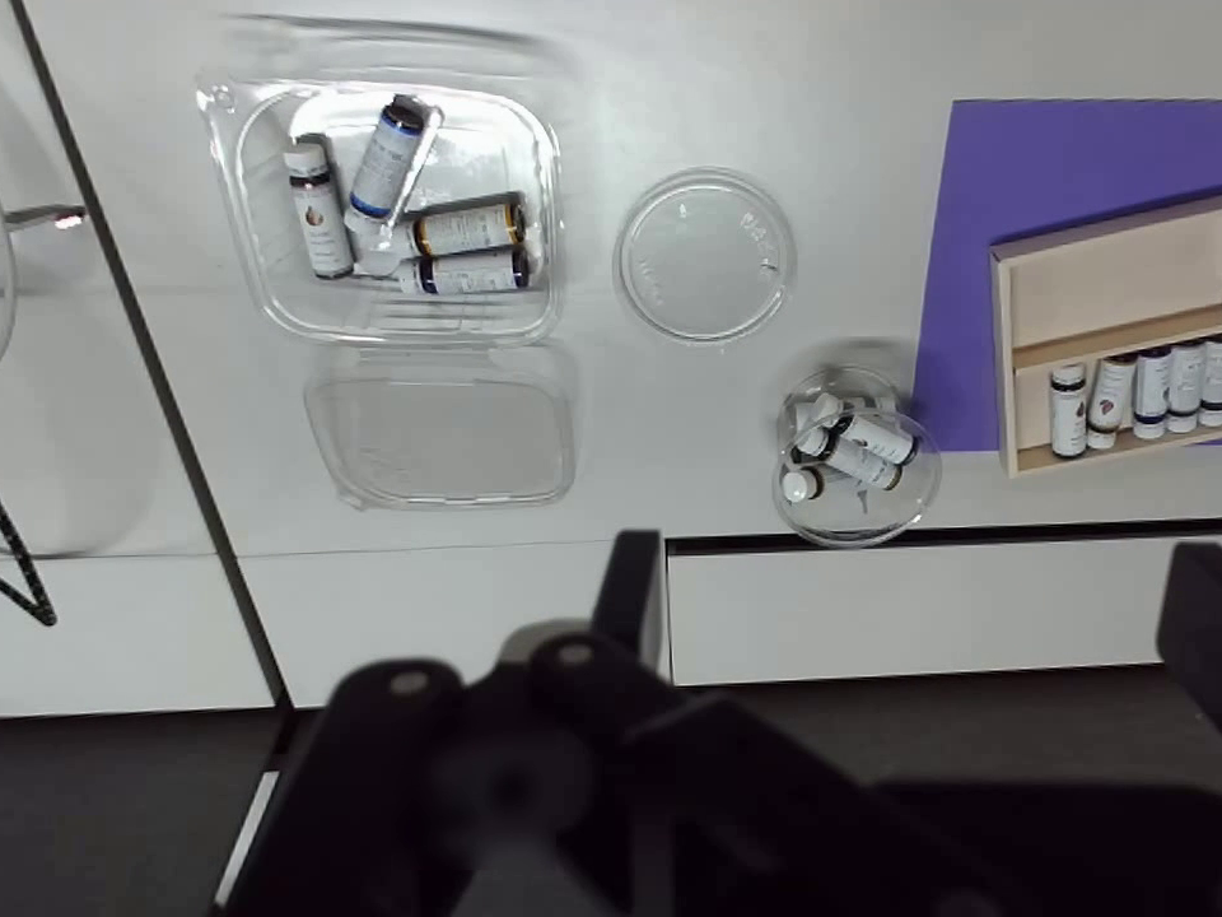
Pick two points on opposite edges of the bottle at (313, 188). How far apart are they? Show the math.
Actual size ~ 8.1 cm
Endpoints: (300, 139), (336, 277)
Apparent size = sqrt((336 - 300)**2 + (277 - 139)**2) = 143 px
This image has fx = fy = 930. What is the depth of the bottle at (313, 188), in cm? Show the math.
Depth = focal length * actual size / apparent size = 930 * 8.1 / 143 = 52.7 cm
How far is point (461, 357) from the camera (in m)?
0.639
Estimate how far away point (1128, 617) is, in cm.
84.5
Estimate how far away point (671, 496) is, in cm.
72.5
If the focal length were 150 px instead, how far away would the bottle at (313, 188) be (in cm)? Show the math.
Depth = focal length * actual size / apparent size = 150 * 8.1 / 143 = 8.5 cm
